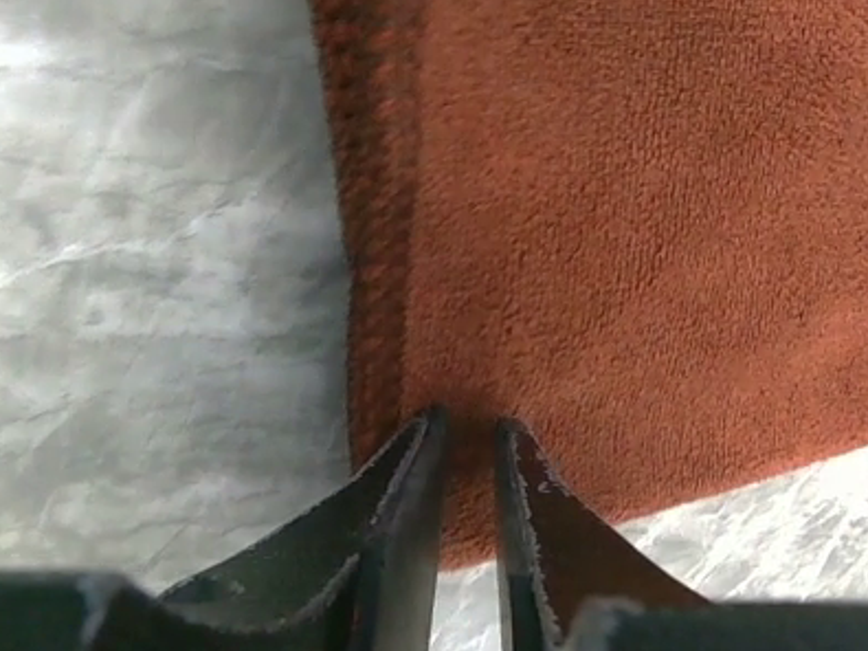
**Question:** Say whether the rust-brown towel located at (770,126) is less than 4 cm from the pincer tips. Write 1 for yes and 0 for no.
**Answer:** 0

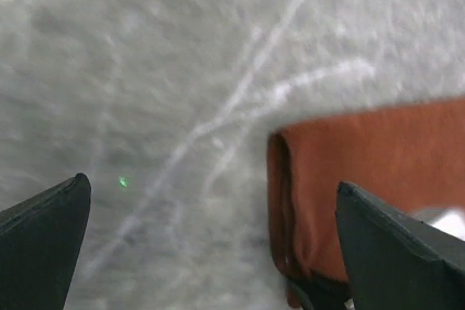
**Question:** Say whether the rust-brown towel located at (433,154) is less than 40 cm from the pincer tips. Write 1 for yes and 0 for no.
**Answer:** 1

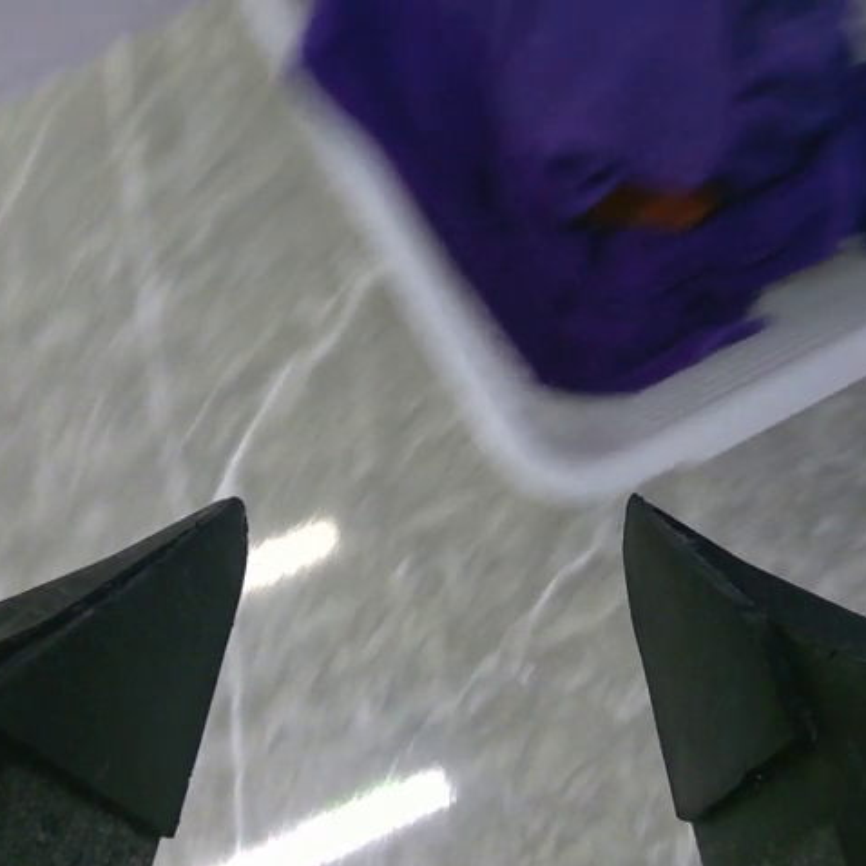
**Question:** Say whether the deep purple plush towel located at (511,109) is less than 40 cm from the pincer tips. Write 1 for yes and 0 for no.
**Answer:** 1

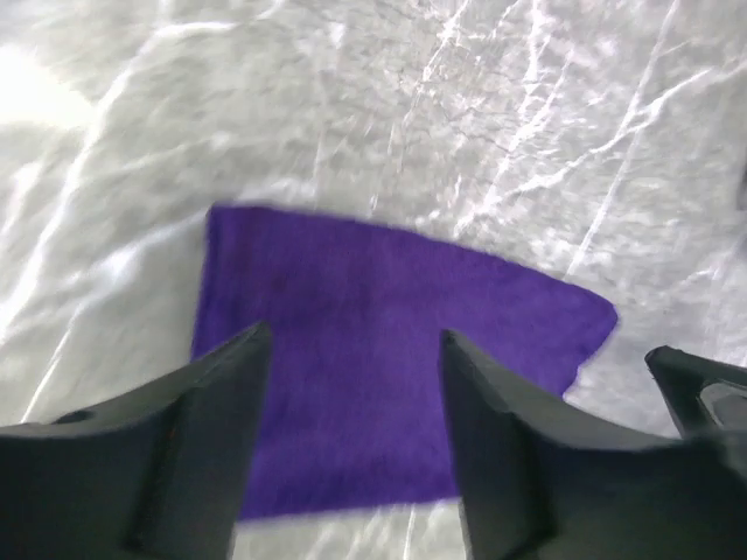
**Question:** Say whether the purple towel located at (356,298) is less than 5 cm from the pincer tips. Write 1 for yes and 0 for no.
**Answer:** 0

